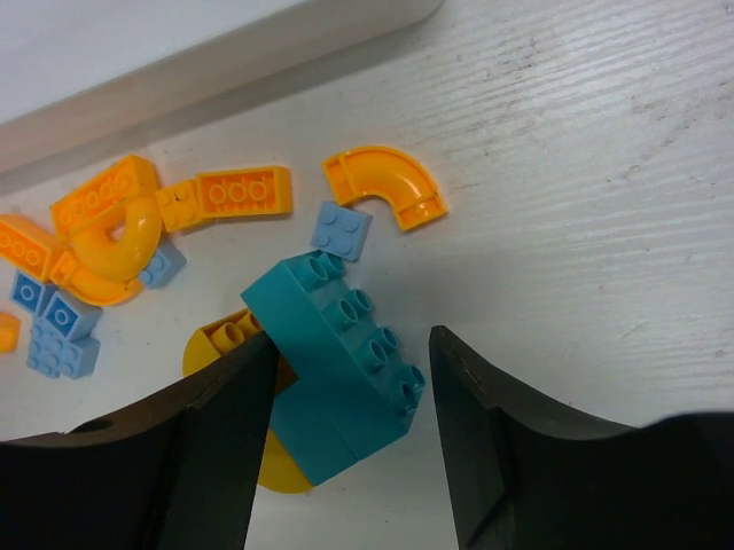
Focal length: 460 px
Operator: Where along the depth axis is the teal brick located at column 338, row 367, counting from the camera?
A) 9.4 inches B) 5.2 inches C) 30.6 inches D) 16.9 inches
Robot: B
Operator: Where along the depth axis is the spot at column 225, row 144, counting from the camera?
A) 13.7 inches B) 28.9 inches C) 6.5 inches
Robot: C
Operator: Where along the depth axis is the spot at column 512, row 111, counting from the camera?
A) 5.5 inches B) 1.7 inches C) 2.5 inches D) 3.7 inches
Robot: A
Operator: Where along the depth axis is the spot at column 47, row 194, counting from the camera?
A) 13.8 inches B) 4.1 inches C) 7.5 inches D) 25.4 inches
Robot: C
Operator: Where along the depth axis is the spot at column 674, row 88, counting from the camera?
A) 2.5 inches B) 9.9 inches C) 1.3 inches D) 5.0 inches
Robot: D
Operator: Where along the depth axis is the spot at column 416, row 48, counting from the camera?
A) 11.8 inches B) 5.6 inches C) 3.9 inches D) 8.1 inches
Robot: B
